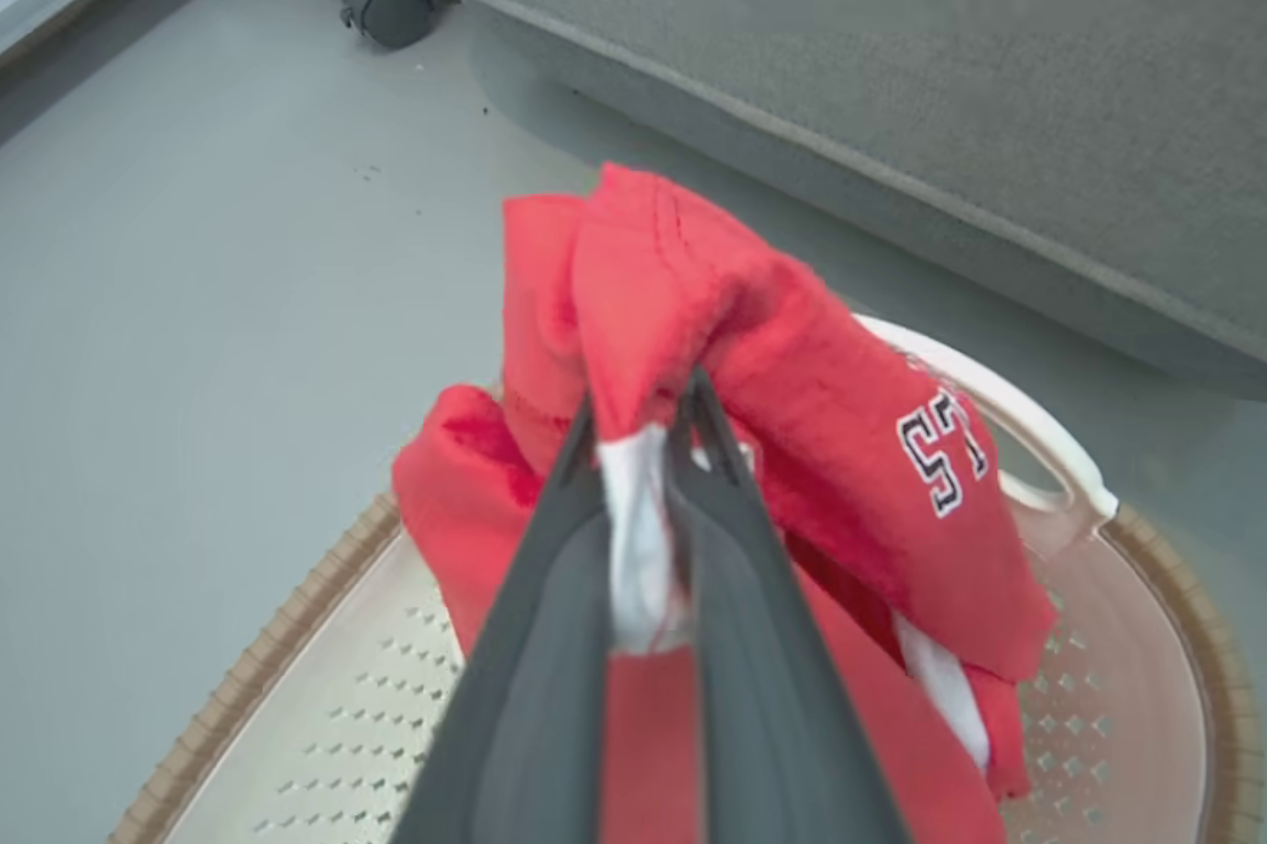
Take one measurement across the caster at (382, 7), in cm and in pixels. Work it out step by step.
Physical span ~ 6.6 cm
Edge pixels: (341, 9), (436, 5)
Span in the image = sqrt((436 - 341)**2 + (9 - 5)**2) = 95 px
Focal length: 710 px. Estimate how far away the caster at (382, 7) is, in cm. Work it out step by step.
Distance = focal length * physical span / span in the image = 710 * 6.6 / 95 = 49.3 cm
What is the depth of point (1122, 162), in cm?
23.6
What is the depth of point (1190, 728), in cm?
18.5
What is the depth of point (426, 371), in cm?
40.1
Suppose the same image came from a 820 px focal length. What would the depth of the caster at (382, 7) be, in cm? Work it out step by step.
Distance = focal length * physical span / span in the image = 820 * 6.6 / 95 = 57.0 cm
